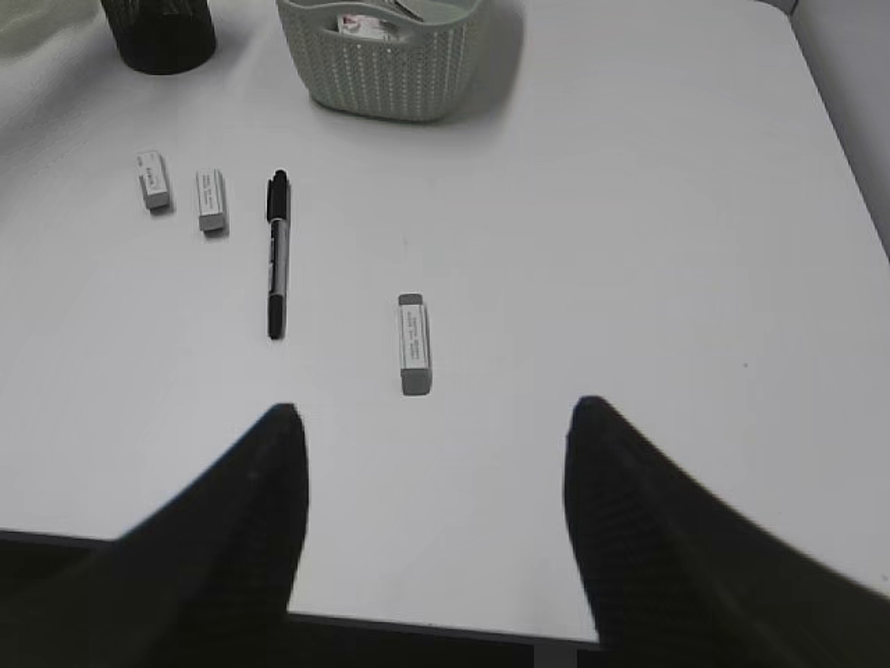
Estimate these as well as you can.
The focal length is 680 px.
If the photo were rotated a quarter turn clockwise, would the eraser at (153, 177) end up nearer the top or bottom?
A. bottom
B. top
-> B.
From the viewpoint of someone looking back toward the camera, is the eraser on their left or right?
A. left
B. right
-> B.
